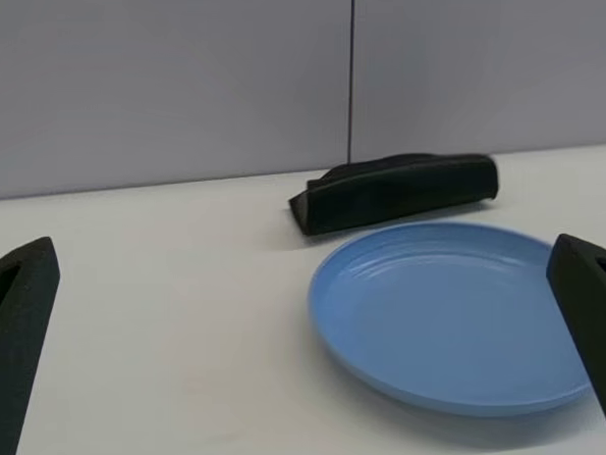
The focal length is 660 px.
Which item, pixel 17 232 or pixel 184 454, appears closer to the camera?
pixel 184 454

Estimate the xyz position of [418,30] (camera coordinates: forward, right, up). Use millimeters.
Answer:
(615, 102, 176)

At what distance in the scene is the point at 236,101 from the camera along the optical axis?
62.4 cm

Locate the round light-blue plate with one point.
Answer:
(452, 315)

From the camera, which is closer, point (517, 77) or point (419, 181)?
point (419, 181)

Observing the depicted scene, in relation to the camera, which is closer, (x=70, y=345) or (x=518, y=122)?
(x=70, y=345)

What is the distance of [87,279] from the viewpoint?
1.678 ft

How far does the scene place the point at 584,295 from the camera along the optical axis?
0.374 ft

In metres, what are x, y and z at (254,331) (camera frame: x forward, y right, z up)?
(0.451, -0.034, -0.072)

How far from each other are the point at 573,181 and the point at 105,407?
47.4 centimetres

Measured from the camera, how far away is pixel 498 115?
672 mm

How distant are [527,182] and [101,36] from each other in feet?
1.344

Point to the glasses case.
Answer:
[395, 192]

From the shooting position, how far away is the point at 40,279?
109 mm

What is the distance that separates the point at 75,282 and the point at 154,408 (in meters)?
0.163

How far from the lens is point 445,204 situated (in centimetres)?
58.9

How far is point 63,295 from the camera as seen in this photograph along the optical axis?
1.616ft

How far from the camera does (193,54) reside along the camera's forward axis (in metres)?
0.594

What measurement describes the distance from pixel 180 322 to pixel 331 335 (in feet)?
0.362
